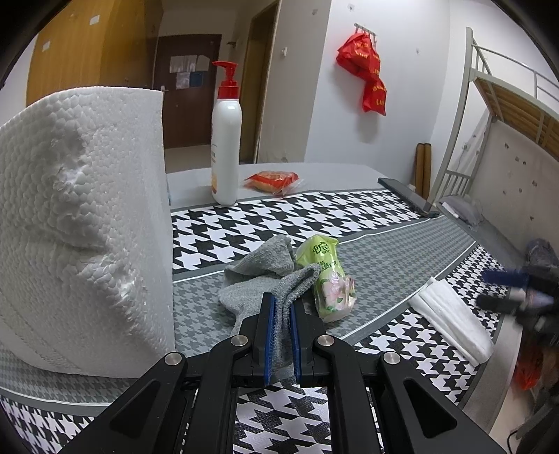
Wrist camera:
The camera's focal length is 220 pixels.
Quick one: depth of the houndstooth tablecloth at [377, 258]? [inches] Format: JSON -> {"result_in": 9.6}
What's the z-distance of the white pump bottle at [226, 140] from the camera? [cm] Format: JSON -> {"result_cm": 23.6}
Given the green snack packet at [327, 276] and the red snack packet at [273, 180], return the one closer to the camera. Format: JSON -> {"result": "green snack packet"}
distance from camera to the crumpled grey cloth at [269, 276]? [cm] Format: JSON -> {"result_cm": 16.8}
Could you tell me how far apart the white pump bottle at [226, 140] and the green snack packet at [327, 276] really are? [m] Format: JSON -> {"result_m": 0.197}
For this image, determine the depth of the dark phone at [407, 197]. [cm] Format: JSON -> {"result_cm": 40.6}
